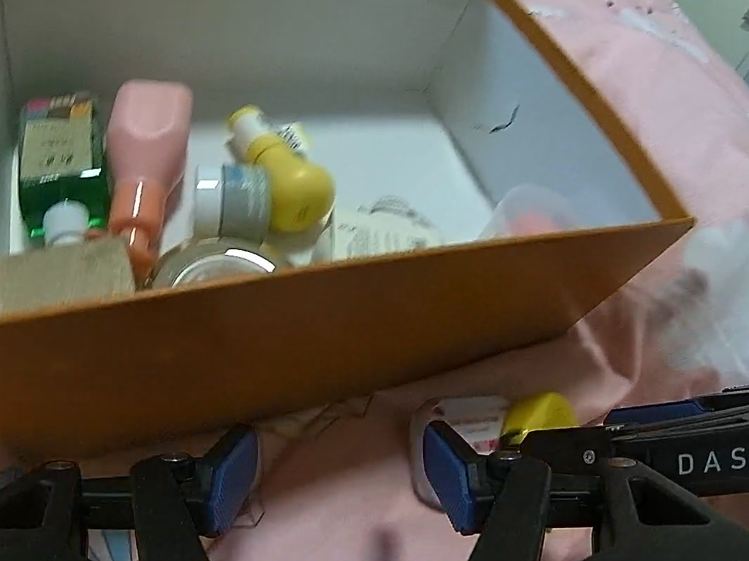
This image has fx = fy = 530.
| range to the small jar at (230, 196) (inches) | 8.9 |
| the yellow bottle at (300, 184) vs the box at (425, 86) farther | box |
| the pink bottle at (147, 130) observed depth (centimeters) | 22.9 |
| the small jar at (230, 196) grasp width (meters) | 0.035 |
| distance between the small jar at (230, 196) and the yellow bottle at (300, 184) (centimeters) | 3.9 |
